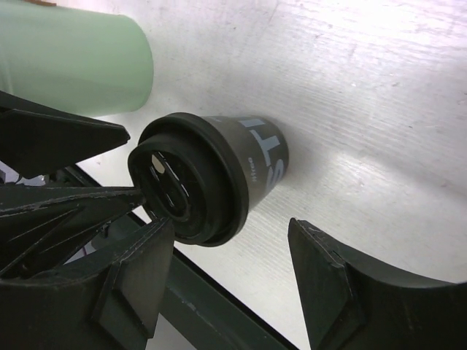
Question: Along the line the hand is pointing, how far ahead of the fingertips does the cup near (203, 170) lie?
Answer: 1.8 cm

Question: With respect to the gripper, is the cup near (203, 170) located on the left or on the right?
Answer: left

